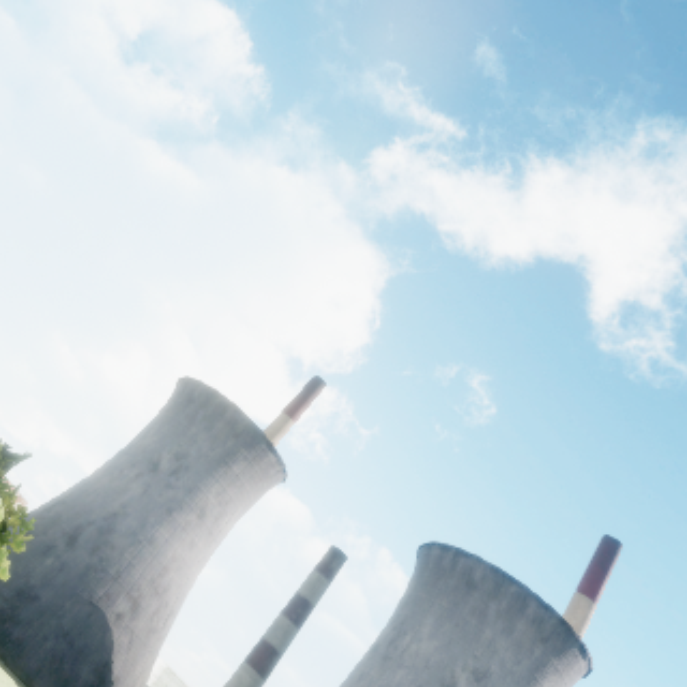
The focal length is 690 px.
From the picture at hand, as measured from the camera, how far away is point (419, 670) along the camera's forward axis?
85365mm

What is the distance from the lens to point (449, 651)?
86251 millimetres

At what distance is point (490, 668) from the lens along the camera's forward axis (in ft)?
280

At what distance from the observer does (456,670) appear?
8484cm
